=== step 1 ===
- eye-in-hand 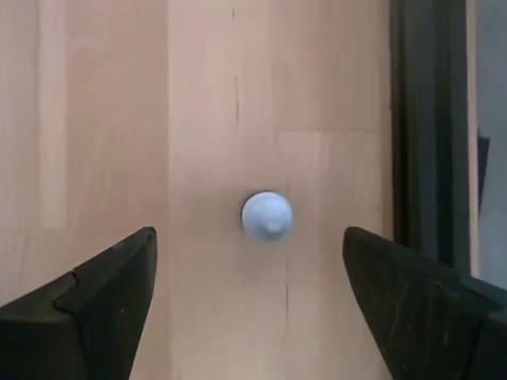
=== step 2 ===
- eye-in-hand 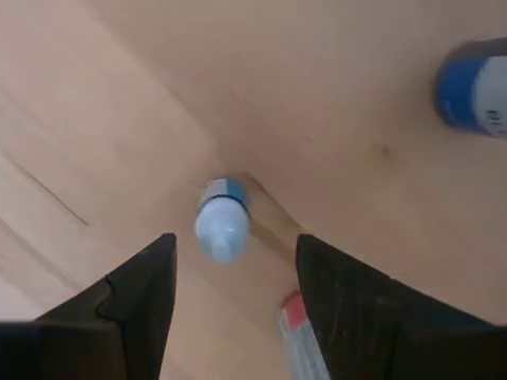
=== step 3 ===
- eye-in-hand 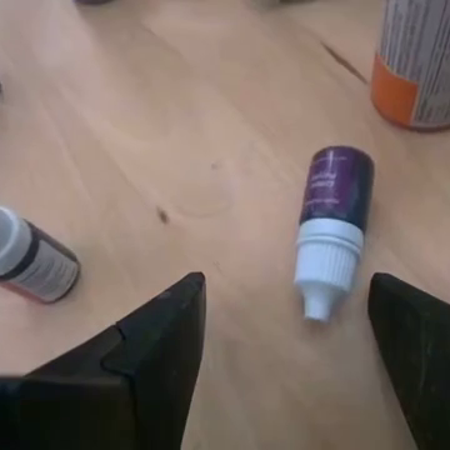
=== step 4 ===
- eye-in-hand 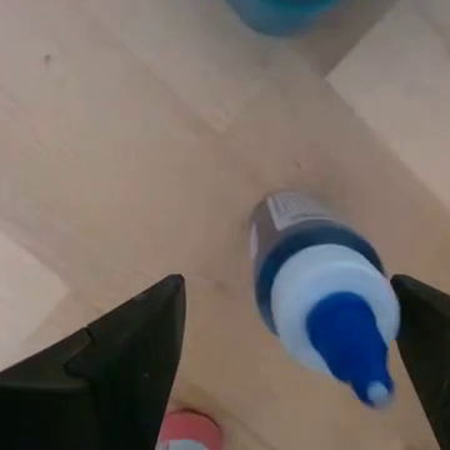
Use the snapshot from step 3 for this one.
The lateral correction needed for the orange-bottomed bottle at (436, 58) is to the right.
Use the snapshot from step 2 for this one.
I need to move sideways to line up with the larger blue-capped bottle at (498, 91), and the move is 0.08 m right.
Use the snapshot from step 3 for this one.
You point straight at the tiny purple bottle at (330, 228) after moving 0.01 m right and 0.02 m up.
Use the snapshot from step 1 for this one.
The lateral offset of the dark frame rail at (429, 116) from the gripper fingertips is 0.08 m right.
